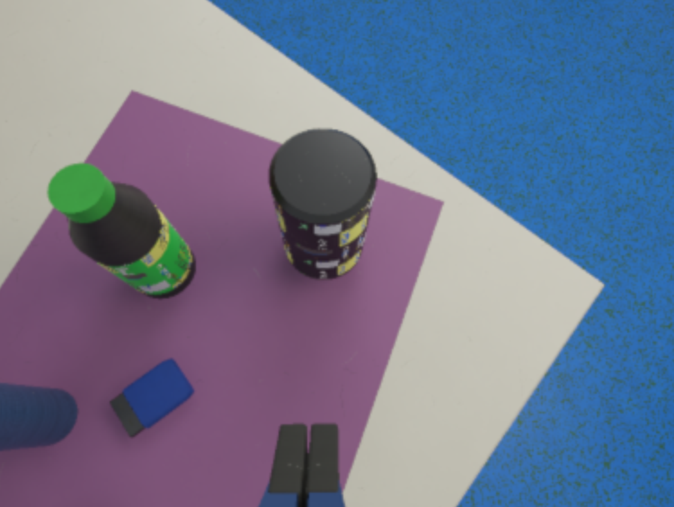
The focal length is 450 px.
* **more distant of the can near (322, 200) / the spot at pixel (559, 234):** The spot at pixel (559, 234).
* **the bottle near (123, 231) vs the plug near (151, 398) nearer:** The bottle.
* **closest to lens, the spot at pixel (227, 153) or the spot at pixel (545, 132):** The spot at pixel (227, 153).
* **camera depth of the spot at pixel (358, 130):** 42.7 cm.
